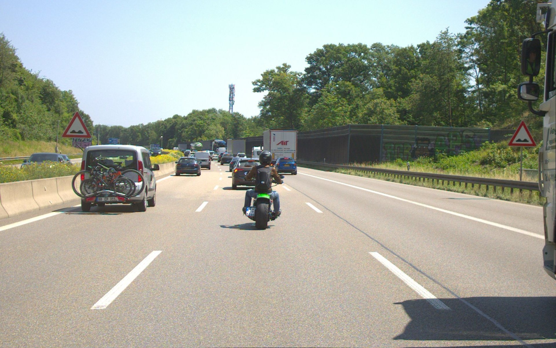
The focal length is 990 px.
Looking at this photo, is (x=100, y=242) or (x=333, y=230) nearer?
(x=100, y=242)

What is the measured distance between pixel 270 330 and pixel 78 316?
6.34 ft

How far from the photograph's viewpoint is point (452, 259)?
607 inches

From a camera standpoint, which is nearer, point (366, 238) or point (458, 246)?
point (458, 246)

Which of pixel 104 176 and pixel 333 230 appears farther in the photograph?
pixel 104 176

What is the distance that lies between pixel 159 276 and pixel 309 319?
366 centimetres

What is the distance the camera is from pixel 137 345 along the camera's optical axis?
8111mm

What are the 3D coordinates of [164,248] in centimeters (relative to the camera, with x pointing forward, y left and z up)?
(1648, 185, -130)

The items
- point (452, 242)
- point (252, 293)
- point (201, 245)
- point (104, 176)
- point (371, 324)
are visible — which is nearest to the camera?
point (371, 324)

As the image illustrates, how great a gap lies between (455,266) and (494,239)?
5118 mm

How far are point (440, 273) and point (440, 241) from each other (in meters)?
5.15

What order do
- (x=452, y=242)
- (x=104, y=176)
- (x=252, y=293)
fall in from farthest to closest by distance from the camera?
(x=104, y=176) > (x=452, y=242) > (x=252, y=293)

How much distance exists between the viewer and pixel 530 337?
8.51 metres

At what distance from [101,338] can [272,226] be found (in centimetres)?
1187

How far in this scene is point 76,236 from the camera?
1877 centimetres

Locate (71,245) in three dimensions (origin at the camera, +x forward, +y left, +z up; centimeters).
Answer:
(1685, 348, -127)

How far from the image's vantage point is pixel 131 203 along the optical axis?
25.9 m

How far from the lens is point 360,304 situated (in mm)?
10453

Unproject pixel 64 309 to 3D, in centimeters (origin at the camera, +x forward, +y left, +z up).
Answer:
(998, 213, -138)

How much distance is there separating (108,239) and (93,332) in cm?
970

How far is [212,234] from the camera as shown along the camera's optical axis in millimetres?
19409

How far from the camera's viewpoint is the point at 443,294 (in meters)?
11.3

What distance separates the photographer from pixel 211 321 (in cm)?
933
